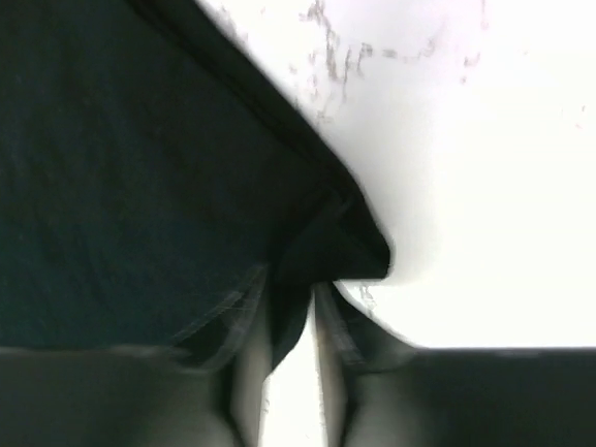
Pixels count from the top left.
Measured from the camera, the surface at (208,12) is 12.7 cm away.
The photo places the surface at (202,74) at a depth of 13.4 cm.
From the lens, the surface at (594,114) is about 11.0 cm away.
The distance from the camera to the surface at (339,247) is 14.4 cm.
When the surface at (549,78) and the surface at (232,157) are compared by camera distance, the farther is the surface at (232,157).
The camera sees the surface at (302,288) at a depth of 15.5 cm.
The distance from the surface at (594,114) to the surface at (232,157) is 11.0 cm.
